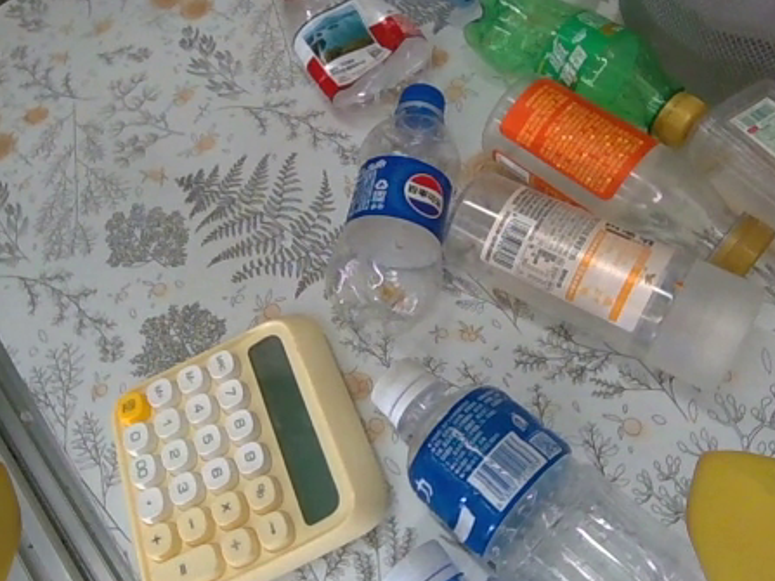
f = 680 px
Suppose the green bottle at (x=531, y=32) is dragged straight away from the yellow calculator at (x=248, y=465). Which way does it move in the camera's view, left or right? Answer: Right.
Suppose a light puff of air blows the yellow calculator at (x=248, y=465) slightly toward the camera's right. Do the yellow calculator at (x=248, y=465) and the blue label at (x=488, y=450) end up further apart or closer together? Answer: Closer together.
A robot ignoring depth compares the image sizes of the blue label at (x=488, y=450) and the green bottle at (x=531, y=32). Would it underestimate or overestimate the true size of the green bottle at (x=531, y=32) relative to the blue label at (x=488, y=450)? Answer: Underestimate.
